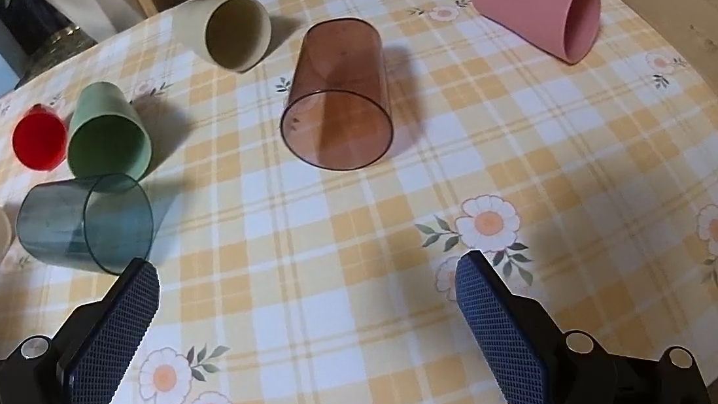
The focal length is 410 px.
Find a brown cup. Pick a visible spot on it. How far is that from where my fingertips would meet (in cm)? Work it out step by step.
Where the fingertips would meet: at (307, 268), depth ≈ 12.9 cm
Brown cup: at (337, 121), depth ≈ 26.8 cm
Forward = object depth − fingertip depth = 26.8 − 12.9 = 13.9 cm
Right of the fingertips ≈ 2.1 cm
Down from the fingertips ≈ -6.0 cm
Distance = √(forward² + right² + down²) = √(13.9² + 2.1² + (-6.0)²) = 15.3 cm
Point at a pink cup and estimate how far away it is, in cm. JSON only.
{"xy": [551, 6], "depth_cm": 24.9}
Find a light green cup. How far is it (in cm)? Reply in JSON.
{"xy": [108, 139], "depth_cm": 34.0}
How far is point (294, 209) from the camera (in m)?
0.262
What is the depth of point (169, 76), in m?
0.415
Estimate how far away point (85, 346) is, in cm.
7.0
